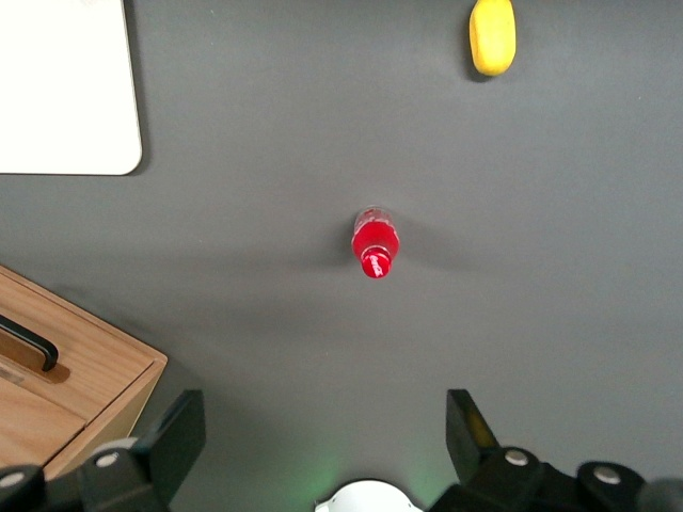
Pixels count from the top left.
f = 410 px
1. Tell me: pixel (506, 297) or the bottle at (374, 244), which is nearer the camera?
The bottle at (374, 244) is closer.
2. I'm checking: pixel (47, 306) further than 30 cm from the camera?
Yes.
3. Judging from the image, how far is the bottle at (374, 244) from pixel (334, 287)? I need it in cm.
They're about 20.6 cm apart.
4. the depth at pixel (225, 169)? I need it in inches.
Its depth is about 21.6 in.
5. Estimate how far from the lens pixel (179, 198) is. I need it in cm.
It's about 56.1 cm away.
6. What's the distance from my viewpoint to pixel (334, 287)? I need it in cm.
Close to 58.8 cm.
